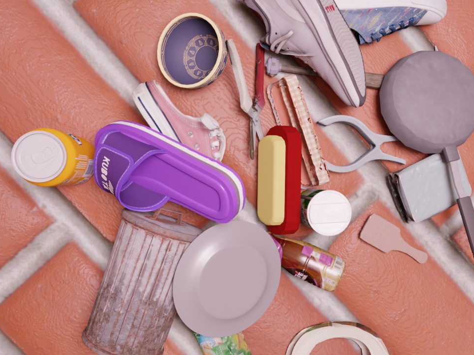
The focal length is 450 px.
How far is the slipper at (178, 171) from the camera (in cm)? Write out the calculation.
Edge pixels: (95, 136), (242, 209)
True size parallel to the image plane ≈ 22.7 cm
Size in pixels = √((242 − 95)² + (209 − 136)²) = 164 px
Depth = focal length × true size ÷ size in pixels = 450 × 22.7 ÷ 164 = 62.3 cm
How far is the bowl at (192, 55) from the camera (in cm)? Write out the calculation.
Edge pixels: (192, 12), (192, 89)
True size parallel to the image plane ≈ 12.0 cm
Size in pixels = 89 − 12 = 77 px
Depth = focal length × true size ÷ size in pixels = 450 × 12.0 ÷ 77 = 70.1 cm
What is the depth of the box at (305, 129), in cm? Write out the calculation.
Edge pixels: (279, 79), (316, 185)
True size parallel to the image plane ≈ 18.4 cm
Size in pixels = √((316 − 279)² + (185 − 79)²) = 112 px
Depth = focal length × true size ÷ size in pixels = 450 × 18.4 ÷ 112 = 73.9 cm
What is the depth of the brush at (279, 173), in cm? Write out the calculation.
Edge pixels: (280, 125), (278, 234)
True size parallel to the image plane ≈ 17.2 cm
Size in pixels = √((280 − 278)² + (234 − 125)²) = 109 px
Depth = focal length × true size ÷ size in pixels = 450 × 17.2 ÷ 109 = 71.0 cm
